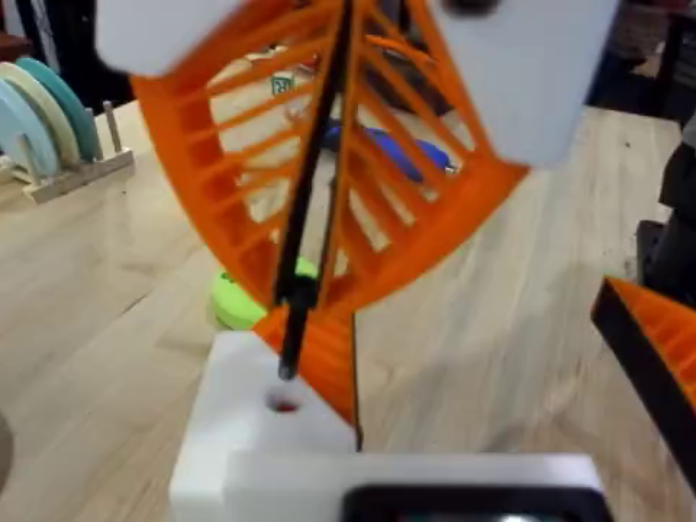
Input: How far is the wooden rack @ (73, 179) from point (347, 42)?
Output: Around 0.531 metres
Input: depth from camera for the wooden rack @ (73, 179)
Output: Around 0.562 metres
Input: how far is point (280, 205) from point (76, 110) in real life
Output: Around 0.227 metres
